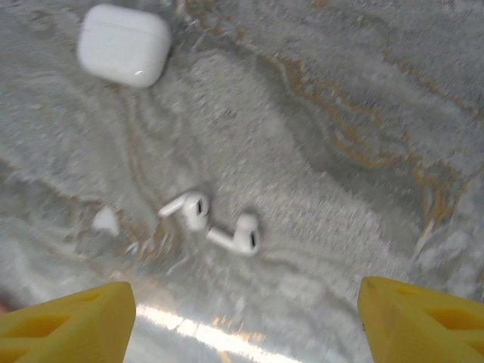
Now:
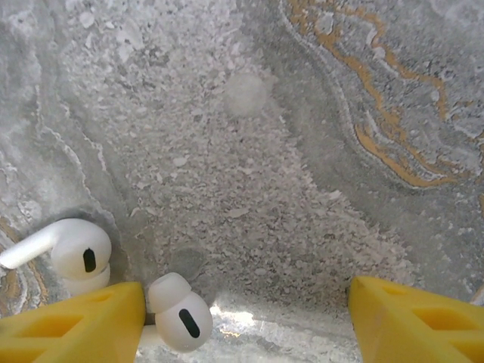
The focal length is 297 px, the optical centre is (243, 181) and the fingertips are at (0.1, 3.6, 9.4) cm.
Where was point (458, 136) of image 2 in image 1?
[390, 137]
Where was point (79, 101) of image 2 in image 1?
[197, 137]
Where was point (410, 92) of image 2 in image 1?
[358, 117]
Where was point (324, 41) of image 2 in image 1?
[310, 97]
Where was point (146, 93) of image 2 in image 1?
[226, 130]
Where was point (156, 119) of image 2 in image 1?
[231, 142]
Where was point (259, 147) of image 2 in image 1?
[281, 152]
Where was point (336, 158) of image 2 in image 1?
[322, 154]
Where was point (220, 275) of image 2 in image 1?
[264, 222]
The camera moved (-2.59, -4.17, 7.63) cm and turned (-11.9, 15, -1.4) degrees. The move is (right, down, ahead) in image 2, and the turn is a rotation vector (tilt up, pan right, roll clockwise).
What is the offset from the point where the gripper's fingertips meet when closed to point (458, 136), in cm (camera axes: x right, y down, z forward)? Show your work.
In image 1: (390, 137)
Lens distortion: small
Corrected for the turn = (390, 137) rotated by (11.9, -15, 1.4) degrees = (309, 80)
Shift in x = 309 - 458 = -149 px
Pixels from centre = 309 - 243 = 66 px
Depth = (focal length * move right - pixels from centre * move ahead) / shift = (297 * (-2.59) - 66 * 7.63) / (-149) = (-769.23 - 503.58) / (-149) = -1272.81 / (-149) = 8.5 cm
Right of the camera = (x - centre x) * depth / focal length = (458 - 243) * 8.5 / 297 = 6.2 cm
Down from the camera = (y - centre y) * depth / focal length = (136 - 181) * 8.5 / 297 = -1.3 cm
From the fingertips = (right, down, depth) - fingertips = (6.2, -1.3, 8.5) - (0.1, 3.6, 9.4) = (6.1, -4.9, -0.9) cm
If I closed now, would that point be between the fingertips? no
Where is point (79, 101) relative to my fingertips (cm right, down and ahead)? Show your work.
In image 1: (197, 137)
Lens distortion: small
Corrected for the turn = (197, 137) rotated by (11.9, -15, 1.4) degrees = (108, 62)
Shift in y = 62 - 101 = -39 px
Pixels from centre = 62 - 181 = -119 px
Depth = (focal length * move down - pixels from centre * move ahead) / shift = (297 * (-4.17) - (-119) * 7.63) / (-39) = (-1238.49 - (-907.97)) / (-39) = -330.52 / (-39) = 8.5 cm
Right of the camera = (x - centre x) * depth / focal length = (79 - 243) * 8.5 / 297 = -4.7 cm
Down from the camera = (y - centre y) * depth / focal length = (101 - 181) * 8.5 / 297 = -2.3 cm
From the fingertips = (right, down, depth) - fingertips = (-4.7, -2.3, 8.5) - (0.1, 3.6, 9.4) = (-4.8, -5.9, -0.9) cm
If I closed now, would that point be between the fingertips? no
